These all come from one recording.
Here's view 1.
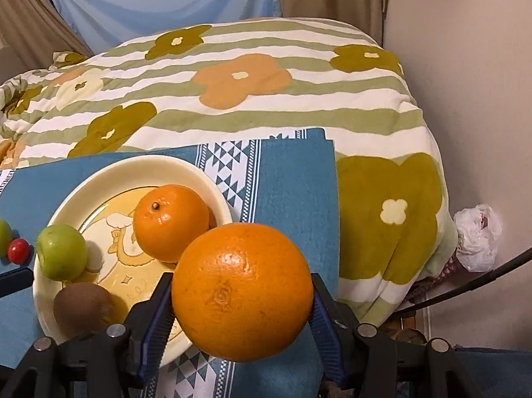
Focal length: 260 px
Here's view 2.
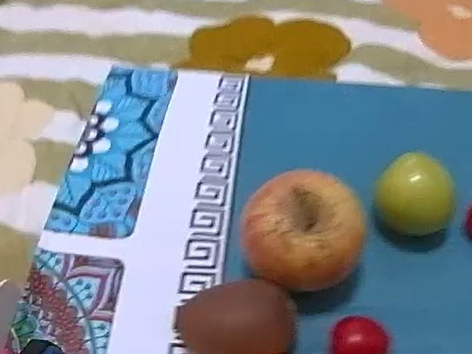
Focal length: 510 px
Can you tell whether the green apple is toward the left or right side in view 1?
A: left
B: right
A
